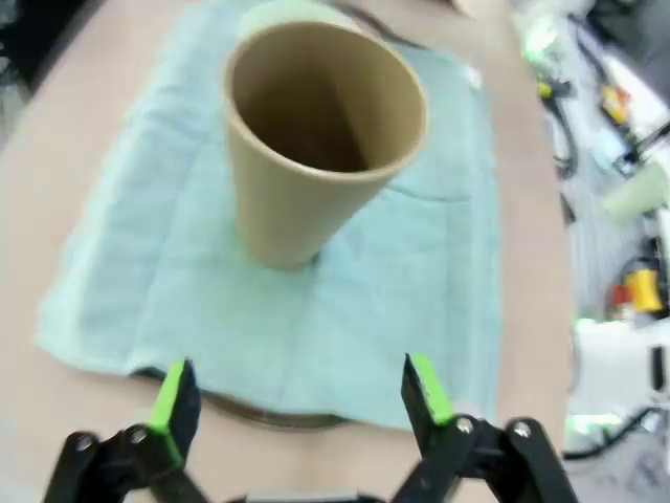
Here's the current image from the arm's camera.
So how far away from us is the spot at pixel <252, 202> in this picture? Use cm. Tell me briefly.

Close to 17.8 centimetres.

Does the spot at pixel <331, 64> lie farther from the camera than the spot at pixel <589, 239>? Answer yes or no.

no

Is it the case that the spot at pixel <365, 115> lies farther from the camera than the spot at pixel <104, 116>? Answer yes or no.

no

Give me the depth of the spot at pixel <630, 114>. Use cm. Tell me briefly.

76.5 centimetres or so.

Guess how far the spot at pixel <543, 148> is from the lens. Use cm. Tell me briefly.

It's roughly 42.4 centimetres from the lens.

